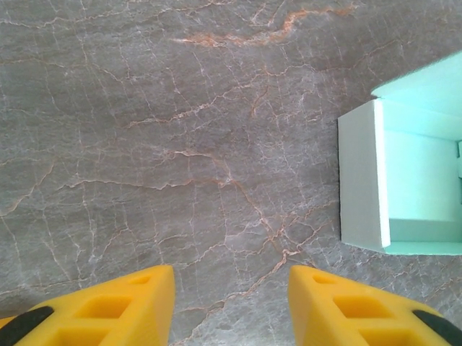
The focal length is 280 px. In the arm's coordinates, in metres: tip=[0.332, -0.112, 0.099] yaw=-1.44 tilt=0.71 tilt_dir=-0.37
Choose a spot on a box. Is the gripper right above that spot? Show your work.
Box: at (419, 187)
Going straight down, the gripper lands at: (176, 251)
Offset right in the picture ≈ 0.216 m
Offset up in the picture ≈ 0.045 m
Picture right, in the arm's axes = (cos(yaw), sin(yaw)) = (cos(-1.44), sin(-1.44)) = (0.130, -0.991)
Picture up, in the arm's axes = (-sin(yaw), cos(yaw)) = (0.991, 0.130)
Move = offset right × picture right + offset up × picture up = 0.216 × (0.130, -0.991) + 0.045 × (0.991, 0.130) = (0.073, -0.208) m
Target = tip + move = (0.332, -0.112) + (0.073, -0.208) = (0.405, -0.320) m
Length of the move = √(0.073² + (-0.208)²) = 0.220 m
Lined up (within 0.02 m)? 0.220 ≥ 0.02, so no
